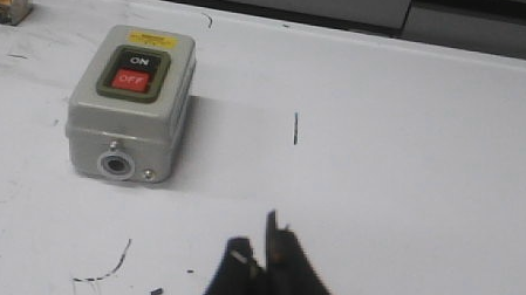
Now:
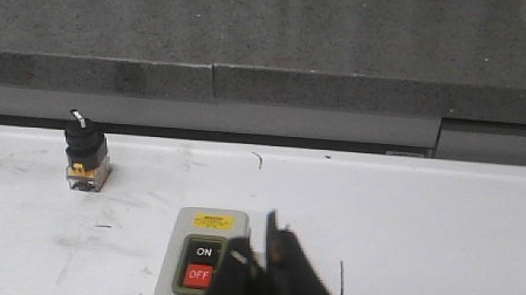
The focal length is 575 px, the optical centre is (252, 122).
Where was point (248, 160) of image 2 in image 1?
[197, 20]
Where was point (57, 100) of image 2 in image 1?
out of view
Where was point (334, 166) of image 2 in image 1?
[292, 34]
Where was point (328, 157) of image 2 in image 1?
[286, 26]
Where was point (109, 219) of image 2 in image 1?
[25, 51]
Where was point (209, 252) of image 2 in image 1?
[145, 61]
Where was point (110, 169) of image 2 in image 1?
[32, 7]
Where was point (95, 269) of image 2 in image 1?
[2, 93]
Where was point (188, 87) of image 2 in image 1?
out of view
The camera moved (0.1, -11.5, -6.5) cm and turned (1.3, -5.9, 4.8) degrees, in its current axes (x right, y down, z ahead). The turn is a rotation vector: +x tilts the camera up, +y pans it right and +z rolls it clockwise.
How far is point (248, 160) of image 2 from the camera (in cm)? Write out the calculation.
In image 1: (197, 20)
Lens distortion: small
Corrected for the turn = (197, 20) rotated by (-1.3, 5.9, -4.8) degrees = (249, 36)
Parallax in y = 36 - 160 = -124 px
Pixels from centre = 36 - 122 = -86 px
Depth = (focal length * move down - pixels from centre * move ahead) / parallax = (575 * (-11.5) - (-86) * (-6.5)) / (-124) = (-6612.5 - 559) / (-124) = -7171.5 / (-124) = 57.8 cm
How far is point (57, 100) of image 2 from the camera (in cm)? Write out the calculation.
In image 1: out of view, so can't triangulate
Depth: about 59.8 cm
